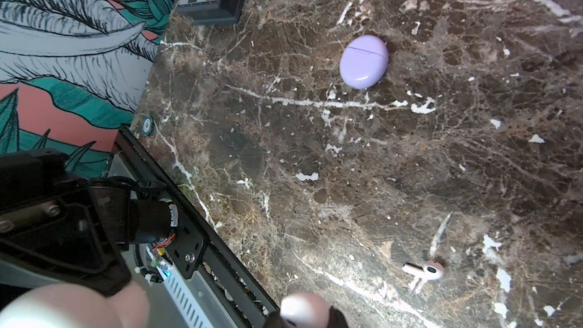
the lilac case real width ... 5 cm
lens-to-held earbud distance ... 8 cm
